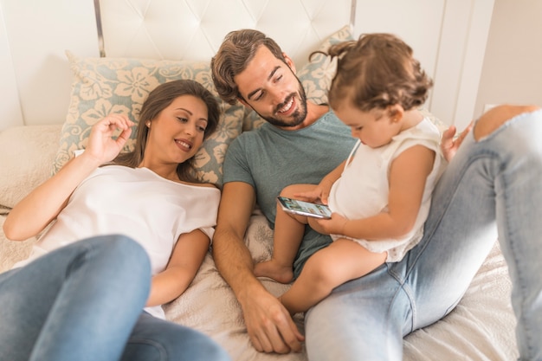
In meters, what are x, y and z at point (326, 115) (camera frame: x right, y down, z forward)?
(0.19, -0.22, 1.47)

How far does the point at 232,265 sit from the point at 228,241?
0.31 ft

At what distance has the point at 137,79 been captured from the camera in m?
1.66

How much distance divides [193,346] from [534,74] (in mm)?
1939

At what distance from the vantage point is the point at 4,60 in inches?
72.9

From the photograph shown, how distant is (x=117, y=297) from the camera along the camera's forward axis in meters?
0.70

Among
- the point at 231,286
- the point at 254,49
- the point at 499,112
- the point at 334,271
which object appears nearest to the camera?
the point at 499,112

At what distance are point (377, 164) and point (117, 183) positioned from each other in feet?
2.51

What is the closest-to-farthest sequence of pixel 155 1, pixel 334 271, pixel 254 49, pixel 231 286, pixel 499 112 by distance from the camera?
pixel 499 112
pixel 334 271
pixel 231 286
pixel 254 49
pixel 155 1

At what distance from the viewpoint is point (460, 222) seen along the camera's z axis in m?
0.91

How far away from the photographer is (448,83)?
2.15 metres

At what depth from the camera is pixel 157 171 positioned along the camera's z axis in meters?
1.46

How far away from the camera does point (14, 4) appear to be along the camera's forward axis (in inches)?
70.9

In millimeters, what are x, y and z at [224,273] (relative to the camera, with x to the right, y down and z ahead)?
(-132, 266, 1212)

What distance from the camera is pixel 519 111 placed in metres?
0.80

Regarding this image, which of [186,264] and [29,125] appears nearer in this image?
[186,264]

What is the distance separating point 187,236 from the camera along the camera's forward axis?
1.26 meters

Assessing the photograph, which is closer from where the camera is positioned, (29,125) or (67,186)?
(67,186)

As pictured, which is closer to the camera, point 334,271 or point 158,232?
point 334,271

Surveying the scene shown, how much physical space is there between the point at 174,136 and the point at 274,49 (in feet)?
1.48

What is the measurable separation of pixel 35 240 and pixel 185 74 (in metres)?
0.81

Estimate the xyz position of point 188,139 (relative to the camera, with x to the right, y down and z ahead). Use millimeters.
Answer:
(-281, -138, 1451)

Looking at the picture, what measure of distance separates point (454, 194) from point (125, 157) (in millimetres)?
1104
